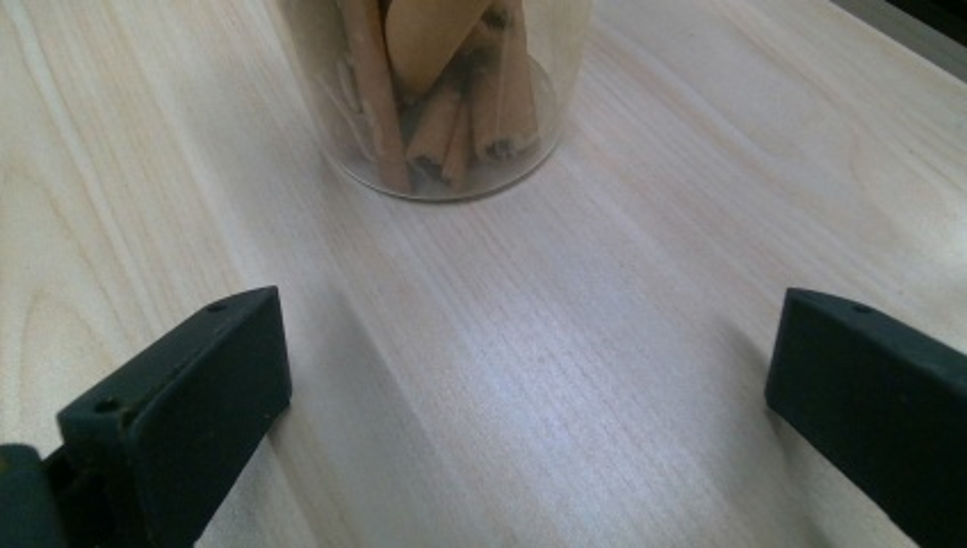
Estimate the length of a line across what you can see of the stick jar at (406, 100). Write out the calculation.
Real size ≈ 5.7 cm
Opposite edges: (309, 100), (566, 100)
Apparent size = 566 − 309 = 257 px
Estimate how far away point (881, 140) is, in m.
0.12
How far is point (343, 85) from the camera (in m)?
0.10
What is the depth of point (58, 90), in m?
0.13
